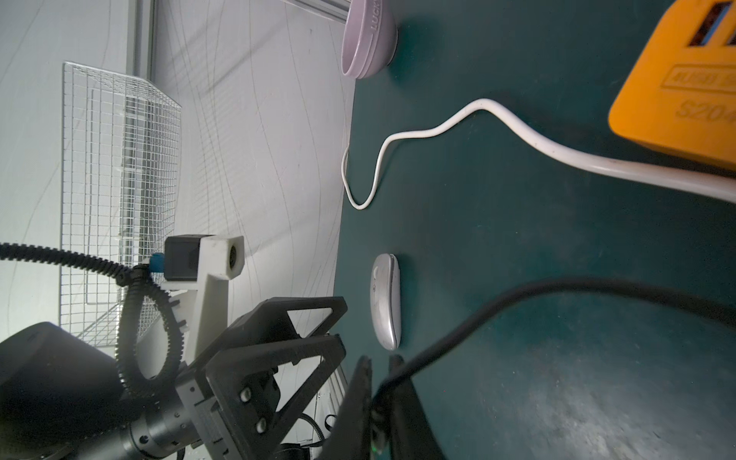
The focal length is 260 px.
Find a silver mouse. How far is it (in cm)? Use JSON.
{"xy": [384, 273], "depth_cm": 32.2}
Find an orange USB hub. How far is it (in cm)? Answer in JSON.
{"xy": [673, 110], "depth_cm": 9.6}
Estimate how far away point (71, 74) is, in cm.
43.7
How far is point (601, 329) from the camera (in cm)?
13.4
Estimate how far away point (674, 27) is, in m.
0.10
